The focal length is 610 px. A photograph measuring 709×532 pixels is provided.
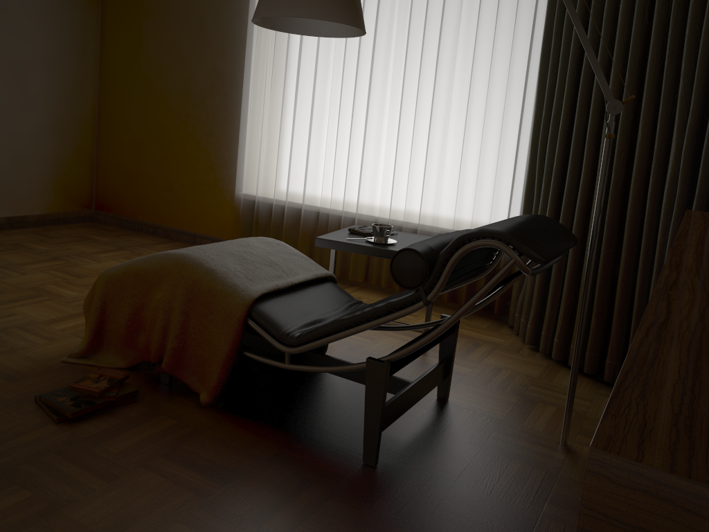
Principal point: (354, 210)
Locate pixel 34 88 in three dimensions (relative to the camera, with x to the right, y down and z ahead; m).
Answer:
(-2.53, -0.97, 4.82)

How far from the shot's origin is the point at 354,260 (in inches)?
158

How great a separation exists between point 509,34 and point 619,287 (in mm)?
1570

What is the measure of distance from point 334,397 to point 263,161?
2332 mm

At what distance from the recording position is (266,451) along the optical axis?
6.38ft

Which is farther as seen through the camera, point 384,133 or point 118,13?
point 118,13

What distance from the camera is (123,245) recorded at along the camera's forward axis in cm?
461

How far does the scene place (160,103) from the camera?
4957 millimetres

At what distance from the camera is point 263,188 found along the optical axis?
14.3 ft

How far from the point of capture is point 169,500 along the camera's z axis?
1.65 m

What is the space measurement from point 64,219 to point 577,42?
4.31 m

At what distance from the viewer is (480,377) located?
2710mm

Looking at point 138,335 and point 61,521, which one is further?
point 138,335

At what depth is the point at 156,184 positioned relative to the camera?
5.04 meters

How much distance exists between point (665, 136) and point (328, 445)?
1775 mm

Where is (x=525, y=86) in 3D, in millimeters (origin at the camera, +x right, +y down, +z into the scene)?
(947, -692, 3395)

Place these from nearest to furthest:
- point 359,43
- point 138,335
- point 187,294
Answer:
point 187,294 → point 138,335 → point 359,43

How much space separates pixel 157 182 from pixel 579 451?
3.92 meters

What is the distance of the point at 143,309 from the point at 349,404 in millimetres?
880

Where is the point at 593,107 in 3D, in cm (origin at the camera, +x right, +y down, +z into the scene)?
(110, -47, 281)

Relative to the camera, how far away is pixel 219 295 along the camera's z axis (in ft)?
7.18

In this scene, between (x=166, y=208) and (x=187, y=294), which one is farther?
(x=166, y=208)

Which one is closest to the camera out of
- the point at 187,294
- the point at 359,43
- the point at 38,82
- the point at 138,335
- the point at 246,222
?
the point at 187,294
